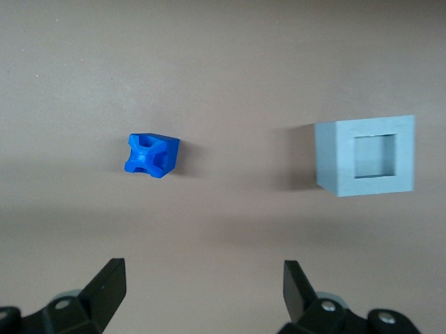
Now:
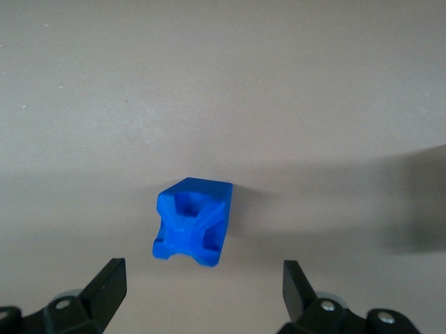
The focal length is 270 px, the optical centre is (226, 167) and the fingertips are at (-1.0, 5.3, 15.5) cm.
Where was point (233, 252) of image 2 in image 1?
[177, 188]
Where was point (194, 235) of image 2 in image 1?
[148, 157]
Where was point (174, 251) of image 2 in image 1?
[136, 165]
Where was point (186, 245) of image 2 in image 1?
[143, 163]
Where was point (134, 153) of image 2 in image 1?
[114, 114]
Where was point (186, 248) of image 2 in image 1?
[143, 164]
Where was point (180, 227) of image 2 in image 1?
[140, 151]
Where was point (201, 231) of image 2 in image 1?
[152, 155]
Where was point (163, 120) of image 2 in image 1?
[136, 94]
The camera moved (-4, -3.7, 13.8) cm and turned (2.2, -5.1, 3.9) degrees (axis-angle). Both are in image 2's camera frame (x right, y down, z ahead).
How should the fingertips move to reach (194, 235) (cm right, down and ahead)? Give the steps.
In image 1: (148, 157)
Lens distortion: small
Corrected for the turn = (148, 157) rotated by (-2.2, 5.1, -3.9) degrees = (173, 172)
Disparity in y = 172 - 235 = -63 px
Pixels from centre = 172 - 167 = 5 px
Depth = (focal length * move down - pixels from centre * move ahead) / disparity = (270 * (-3.7) - 5 * 13.8) / (-63) = (-999 - 69) / (-63) = -1068 / (-63) = 17.0 cm
Right of the camera = (x - centre x) * depth / focal length = (194 - 226) * 17.0 / 270 = -2.0 cm
Down from the camera = (y - centre y) * depth / focal length = (235 - 167) * 17.0 / 270 = 4.3 cm
Offset = (right, down, depth) - fingertips = (-2.0, 4.3, 17.0) - (-1.0, 5.3, 15.5) = (-1.0, -1.0, 1.5) cm
Between the fingers? no
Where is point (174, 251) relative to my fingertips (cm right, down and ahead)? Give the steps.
In image 1: (136, 165)
Lens distortion: small
Corrected for the turn = (136, 165) rotated by (-2.2, 5.1, -3.9) degrees = (162, 180)
Disparity in y = 180 - 251 = -71 px
Pixels from centre = 180 - 167 = 13 px
Depth = (focal length * move down - pixels from centre * move ahead) / disparity = (270 * (-3.7) - 13 * 13.8) / (-71) = (-999 - 179.4) / (-71) = -1178.4 / (-71) = 16.6 cm
Right of the camera = (x - centre x) * depth / focal length = (174 - 226) * 16.6 / 270 = -3.2 cm
Down from the camera = (y - centre y) * depth / focal length = (251 - 167) * 16.6 / 270 = 5.2 cm
Offset = (right, down, depth) - fingertips = (-3.2, 5.2, 16.6) - (-1.0, 5.3, 15.5) = (-2.2, -0.1, 1.1) cm
Between the fingers? maybe
